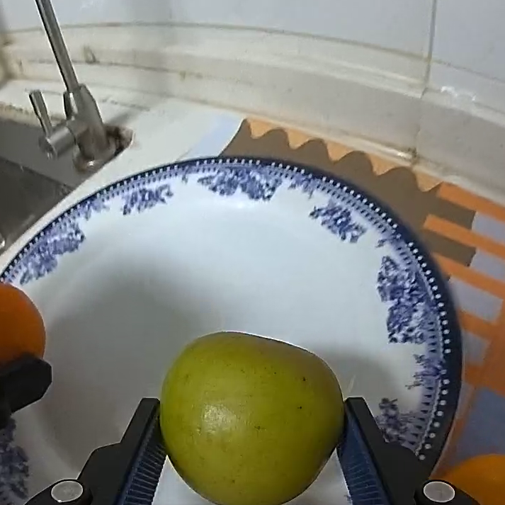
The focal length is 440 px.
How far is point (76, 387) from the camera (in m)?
0.171
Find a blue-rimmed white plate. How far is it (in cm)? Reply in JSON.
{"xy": [180, 252], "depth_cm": 21.1}
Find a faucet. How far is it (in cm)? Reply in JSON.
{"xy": [86, 124], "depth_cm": 28.7}
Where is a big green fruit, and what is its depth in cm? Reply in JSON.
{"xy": [251, 415], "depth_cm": 9.2}
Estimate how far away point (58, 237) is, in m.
0.219
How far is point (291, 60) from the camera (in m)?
0.256
